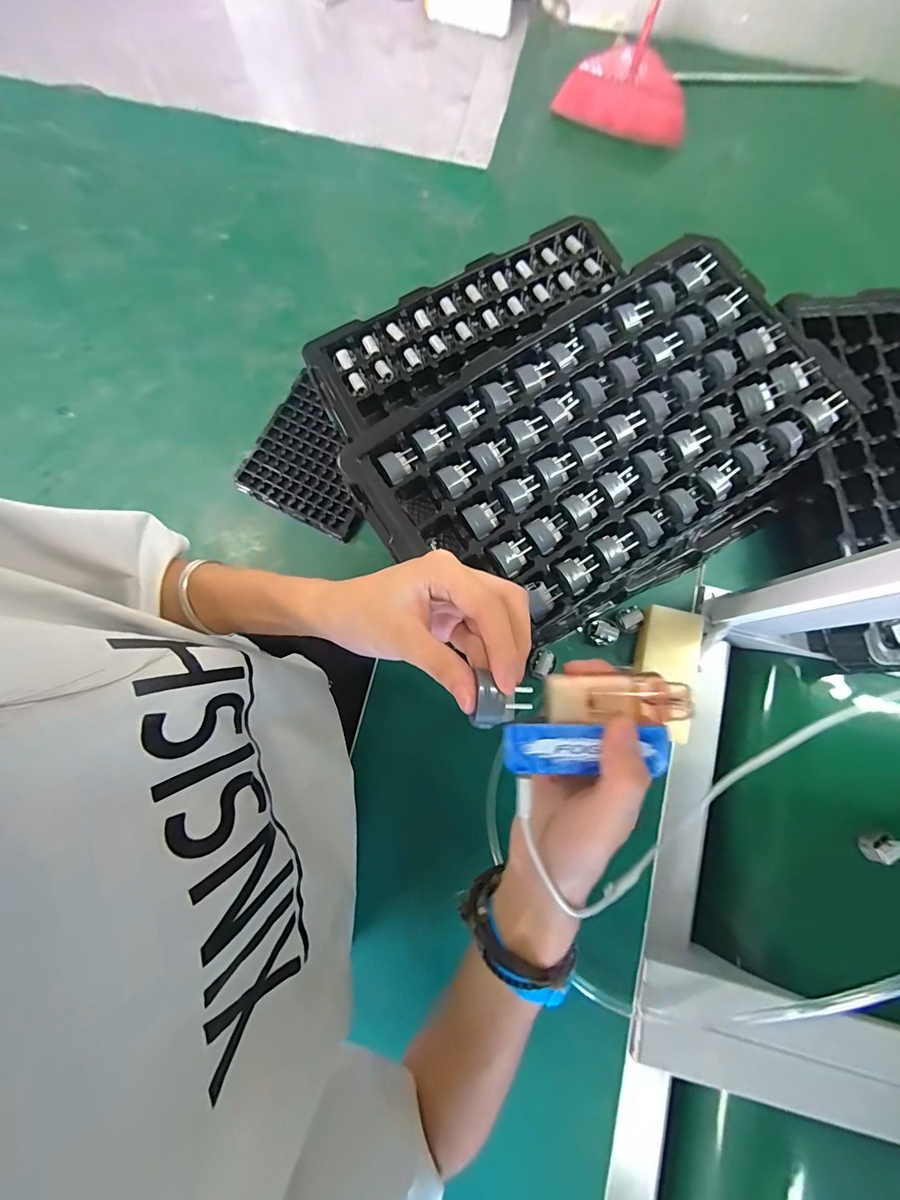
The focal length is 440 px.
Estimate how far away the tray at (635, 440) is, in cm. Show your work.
Edge pixels: (392, 557), (779, 310)
Physical span ~ 35.0 cm
Span in pixels = sqrt((779 - 392)**2 + (557 - 310)**2) = 459 px
Depth = focal length * physical span / span in pixels = 440 * 35.0 / 459 = 33.6 cm
